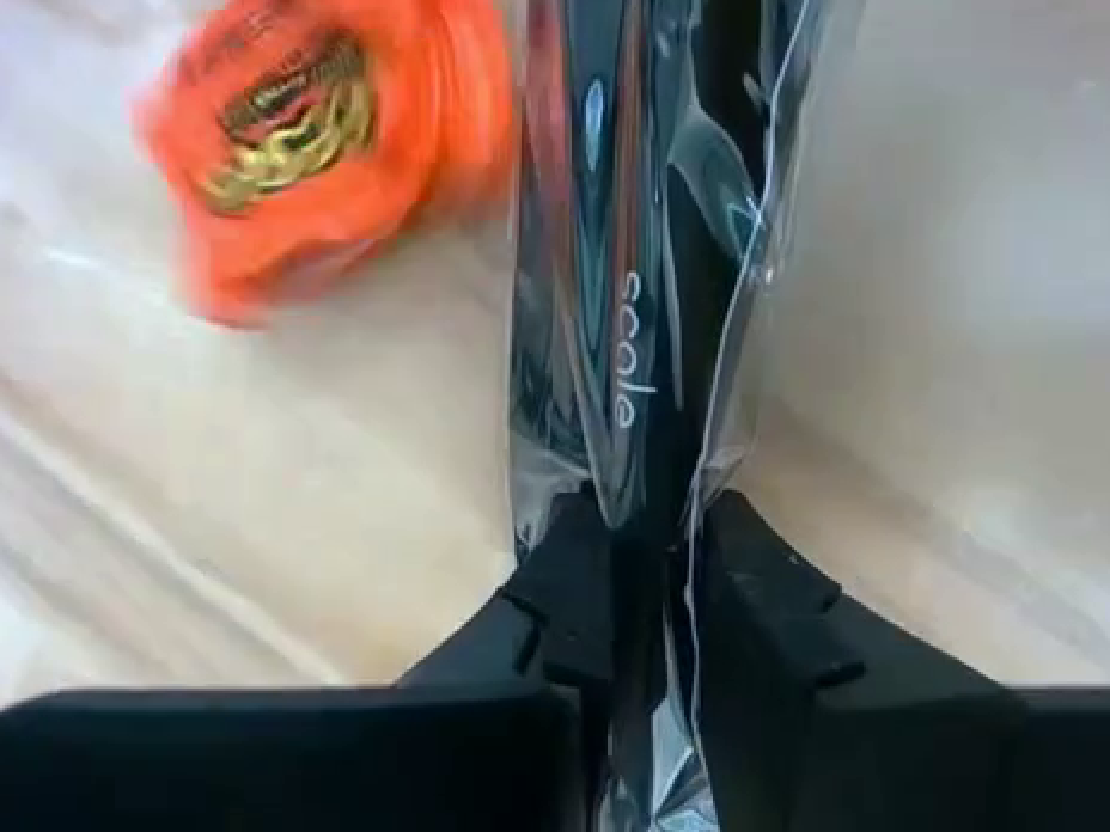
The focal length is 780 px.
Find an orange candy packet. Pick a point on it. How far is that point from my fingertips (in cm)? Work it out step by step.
Where the fingertips would meet: pixel (656, 535), depth ≈ 10.9 cm
Orange candy packet: pixel (326, 113), depth ≈ 12.5 cm
Ahead = object depth − fingertip depth = 12.5 − 10.9 = 1.6 cm
Right of the fingertips ≈ -5.2 cm
Down from the fingertips ≈ -6.5 cm
Straight-line distance = √(ahead² + right² + down²) = √(1.6² + (-5.2)² + (-6.5)²) = 8.5 cm
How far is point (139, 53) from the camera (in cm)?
15.0
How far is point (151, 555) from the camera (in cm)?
17.8
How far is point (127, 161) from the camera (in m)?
0.157
